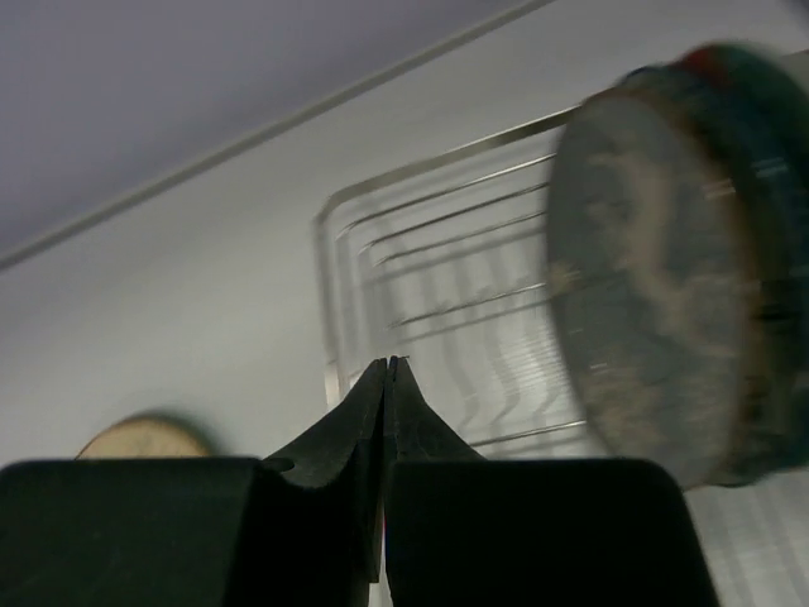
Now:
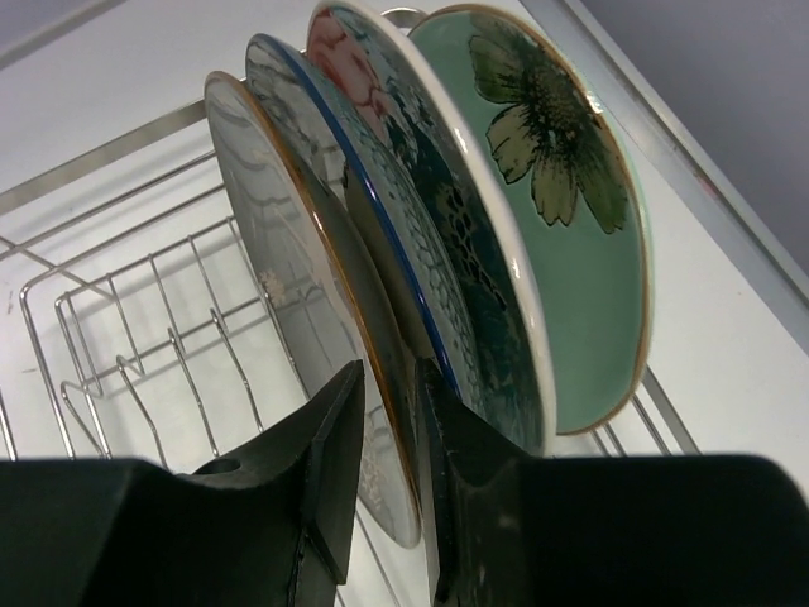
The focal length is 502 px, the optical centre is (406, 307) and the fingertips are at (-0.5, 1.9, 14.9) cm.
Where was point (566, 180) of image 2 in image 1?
out of view
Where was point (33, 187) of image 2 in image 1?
[404, 172]
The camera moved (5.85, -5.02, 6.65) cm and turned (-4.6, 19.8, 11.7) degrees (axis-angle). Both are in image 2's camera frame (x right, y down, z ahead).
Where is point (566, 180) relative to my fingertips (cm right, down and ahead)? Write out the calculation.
In image 1: out of view, so can't triangulate
Estimated depth ≈ 18.7 cm
Right of the camera = (x - centre x) * depth / focal length = (566 - 406) * 18.7 / 502 = 6.0 cm
Down from the camera = (y - centre y) * depth / focal length = (180 - 307) * 18.7 / 502 = -4.7 cm
Offset = (right, down, depth) - fingertips = (6.0, -4.7, 18.7) - (-0.5, 1.9, 14.9) = (6.5, -6.6, 3.8) cm
Would the fingertips close on that exact spot? no
